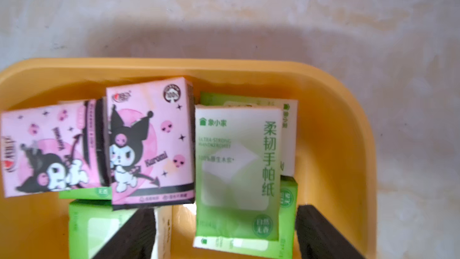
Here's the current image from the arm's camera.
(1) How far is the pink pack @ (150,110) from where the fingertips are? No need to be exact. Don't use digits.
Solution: seven centimetres
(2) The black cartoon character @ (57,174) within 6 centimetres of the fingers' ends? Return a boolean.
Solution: false
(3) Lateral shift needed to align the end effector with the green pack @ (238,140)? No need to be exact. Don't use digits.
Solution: one centimetre to the right
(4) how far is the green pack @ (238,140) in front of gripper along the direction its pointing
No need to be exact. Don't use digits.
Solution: four centimetres
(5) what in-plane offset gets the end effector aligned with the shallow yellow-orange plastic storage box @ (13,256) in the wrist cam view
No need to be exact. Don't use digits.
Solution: fifteen centimetres to the left, seven centimetres down
